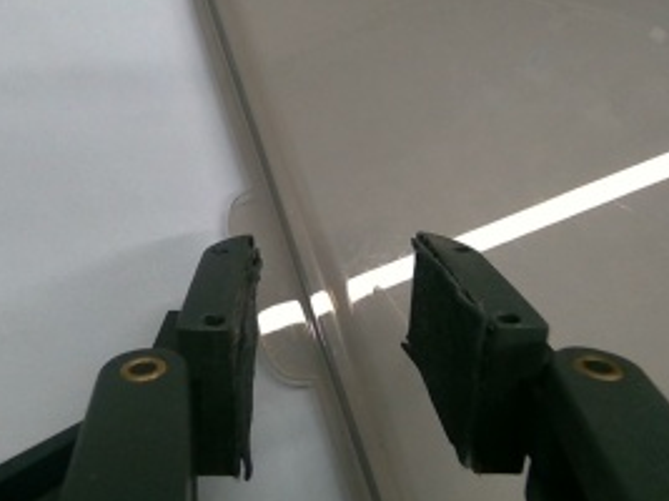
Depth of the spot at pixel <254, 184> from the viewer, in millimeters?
113 mm
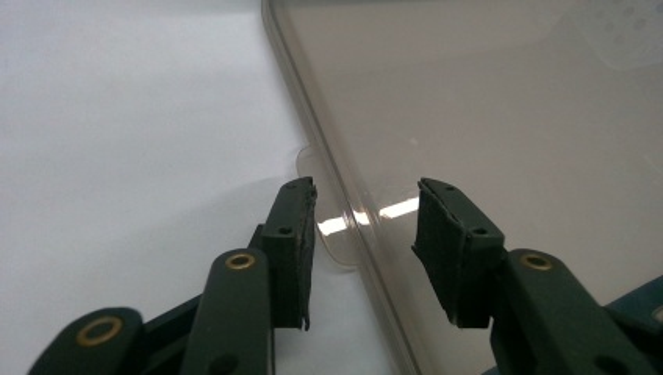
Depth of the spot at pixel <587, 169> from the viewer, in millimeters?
148 mm
